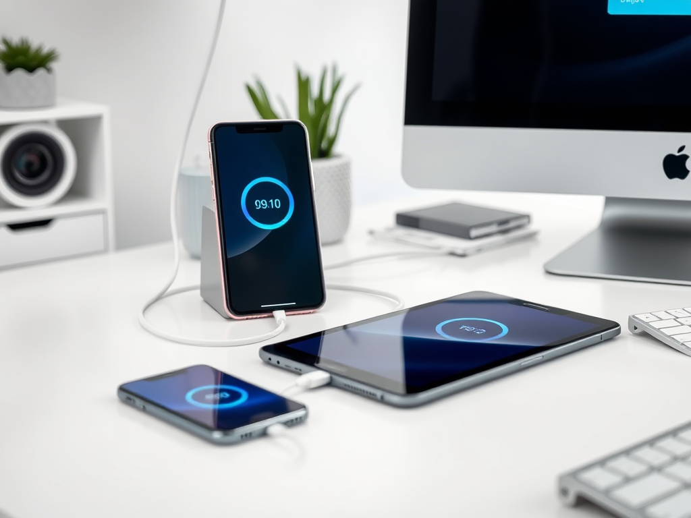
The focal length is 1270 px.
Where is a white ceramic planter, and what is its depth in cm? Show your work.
Location: (333, 197)
Edges: (333, 156), (333, 242)
Span in pixels = 242 - 156 = 86 px
Physical span ~ 8.0 cm
Depth = focal length * physical span / span in pixels = 1270 * 8.0 / 86 = 118.1 cm
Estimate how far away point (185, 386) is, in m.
0.809
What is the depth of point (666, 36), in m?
1.076
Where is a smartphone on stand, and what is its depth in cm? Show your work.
Location: (265, 218)
Edges: (254, 123), (275, 309)
Span in pixels = sqrt((275 - 254)**2 + (309 - 123)**2) = 187 px
Physical span ~ 14.3 cm
Depth = focal length * physical span / span in pixels = 1270 * 14.3 / 187 = 97.1 cm
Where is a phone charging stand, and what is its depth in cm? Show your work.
Location: (211, 263)
Edges: (204, 205), (221, 315)
Span in pixels = sqrt((221 - 204)**2 + (315 - 205)**2) = 111 px
Physical span ~ 8.6 cm
Depth = focal length * physical span / span in pixels = 1270 * 8.6 / 111 = 98.4 cm
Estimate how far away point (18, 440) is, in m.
0.764
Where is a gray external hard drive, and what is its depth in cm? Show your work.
Location: (462, 220)
Edges: (396, 218), (528, 222)
Span in pixels = sqrt((528 - 396)**2 + (222 - 218)**2) = 132 px
Physical span ~ 12.8 cm
Depth = focal length * physical span / span in pixels = 1270 * 12.8 / 132 = 123.2 cm
